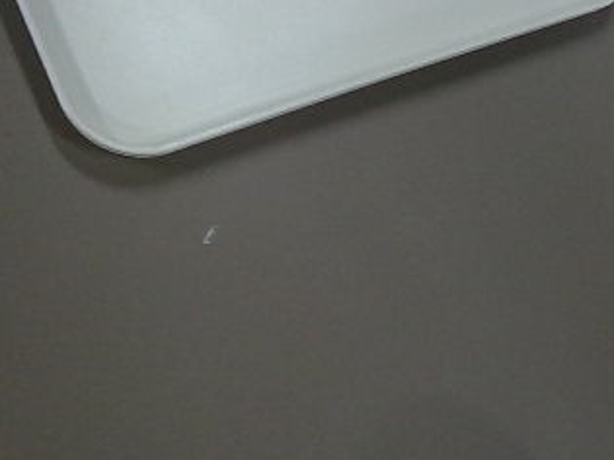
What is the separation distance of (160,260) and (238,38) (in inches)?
4.22

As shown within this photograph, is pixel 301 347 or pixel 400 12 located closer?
pixel 301 347

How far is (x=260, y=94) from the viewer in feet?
1.291

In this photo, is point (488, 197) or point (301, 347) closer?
point (301, 347)

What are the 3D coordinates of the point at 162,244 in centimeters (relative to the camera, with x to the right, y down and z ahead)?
(-5.8, 0.6, 36.4)

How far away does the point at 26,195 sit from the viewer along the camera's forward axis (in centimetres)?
35.3

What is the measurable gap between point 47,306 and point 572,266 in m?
0.232

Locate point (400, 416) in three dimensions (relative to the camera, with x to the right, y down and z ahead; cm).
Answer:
(3.8, 7.5, 37.5)

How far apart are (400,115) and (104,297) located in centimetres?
15.7

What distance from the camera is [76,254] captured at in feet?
1.158

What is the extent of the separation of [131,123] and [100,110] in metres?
0.014

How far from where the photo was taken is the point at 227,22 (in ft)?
1.308

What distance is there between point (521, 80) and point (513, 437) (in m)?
0.169

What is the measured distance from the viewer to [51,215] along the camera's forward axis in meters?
0.354

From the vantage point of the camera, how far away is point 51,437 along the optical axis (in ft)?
1.093

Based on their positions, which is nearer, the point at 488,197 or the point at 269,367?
the point at 269,367

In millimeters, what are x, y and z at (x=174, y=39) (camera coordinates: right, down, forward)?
(-58, -83, 388)

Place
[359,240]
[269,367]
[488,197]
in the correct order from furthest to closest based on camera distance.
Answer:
[488,197] → [359,240] → [269,367]

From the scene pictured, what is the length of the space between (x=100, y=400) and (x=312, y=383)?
83 mm

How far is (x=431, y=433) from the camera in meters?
0.377

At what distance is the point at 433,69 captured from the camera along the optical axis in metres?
0.427

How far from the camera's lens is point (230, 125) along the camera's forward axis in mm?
377

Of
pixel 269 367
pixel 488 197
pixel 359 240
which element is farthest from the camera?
pixel 488 197
